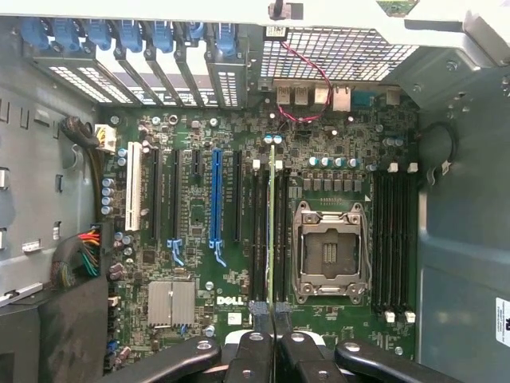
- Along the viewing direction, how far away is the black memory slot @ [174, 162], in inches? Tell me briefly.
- About 12.3 in.
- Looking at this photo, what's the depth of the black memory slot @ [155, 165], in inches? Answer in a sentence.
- Its depth is about 12.2 in.
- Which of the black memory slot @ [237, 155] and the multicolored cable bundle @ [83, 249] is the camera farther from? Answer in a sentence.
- It would be the black memory slot.
